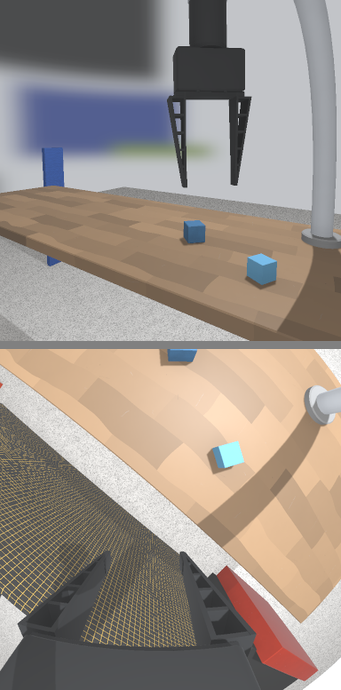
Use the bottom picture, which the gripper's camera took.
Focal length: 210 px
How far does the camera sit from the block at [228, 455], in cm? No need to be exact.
The depth is 31 centimeters.
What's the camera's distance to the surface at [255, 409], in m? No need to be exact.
Approximately 0.33 meters.
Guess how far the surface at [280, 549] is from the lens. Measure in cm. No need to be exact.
Approximately 41 centimeters.
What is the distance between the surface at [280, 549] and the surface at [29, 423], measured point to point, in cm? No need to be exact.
About 154 centimeters, straight-line.
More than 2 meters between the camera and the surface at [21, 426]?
nope
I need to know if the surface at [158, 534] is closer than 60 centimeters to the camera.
nope
